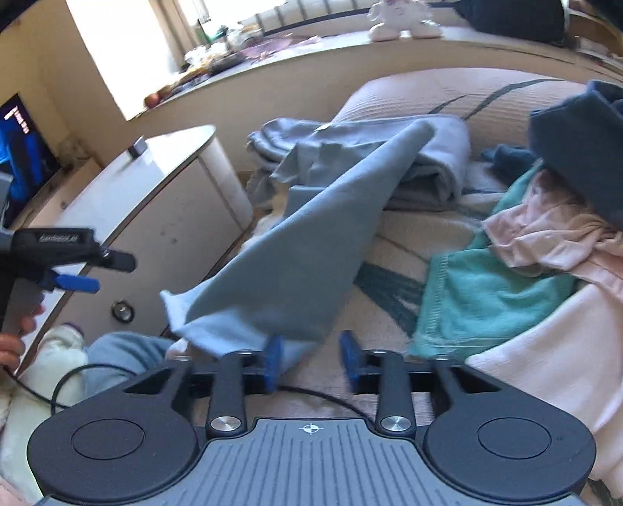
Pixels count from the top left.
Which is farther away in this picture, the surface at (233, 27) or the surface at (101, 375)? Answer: The surface at (233, 27) is deeper.
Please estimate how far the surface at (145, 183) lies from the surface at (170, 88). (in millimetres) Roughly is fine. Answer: It's about 926 mm.
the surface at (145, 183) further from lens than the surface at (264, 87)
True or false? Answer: False.
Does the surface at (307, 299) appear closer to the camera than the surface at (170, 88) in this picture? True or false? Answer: True.
